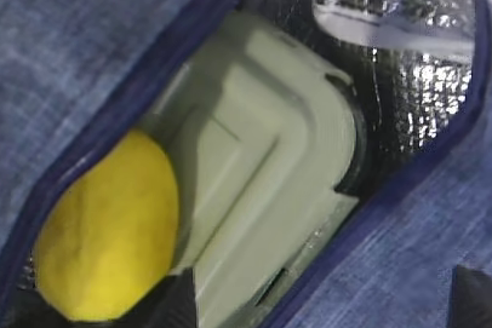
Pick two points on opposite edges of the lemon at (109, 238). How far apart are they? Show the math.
True size ≈ 6.0 cm
Endpoints: (47, 301), (174, 174)
Apparent size = √((174 − 47)² + (301 − 174)²) = 180 px
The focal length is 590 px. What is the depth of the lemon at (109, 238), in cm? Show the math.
Depth = focal length × true size / apparent size = 590 × 6.0 / 180 = 19.7 cm
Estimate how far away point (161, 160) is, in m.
0.212
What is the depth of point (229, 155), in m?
0.217
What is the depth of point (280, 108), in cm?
20.9
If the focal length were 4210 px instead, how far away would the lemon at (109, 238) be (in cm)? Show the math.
Depth = focal length × true size / apparent size = 4210 × 6.0 / 180 = 140.3 cm
